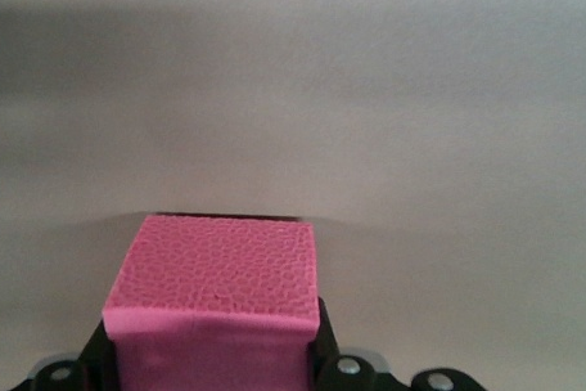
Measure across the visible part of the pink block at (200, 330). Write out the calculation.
Real size ≈ 5.5 cm
Edges: (107, 330), (316, 330)
Size in pixels = 316 - 107 = 209 px
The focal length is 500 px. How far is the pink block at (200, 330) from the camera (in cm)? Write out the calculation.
Distance = focal length * real size / size in pixels = 500 * 5.5 / 209 = 13.2 cm
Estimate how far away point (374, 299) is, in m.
0.198
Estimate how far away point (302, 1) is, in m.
0.155
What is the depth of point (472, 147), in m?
0.174
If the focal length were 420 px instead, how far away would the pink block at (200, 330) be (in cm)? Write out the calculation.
Distance = focal length * real size / size in pixels = 420 * 5.5 / 209 = 11.1 cm
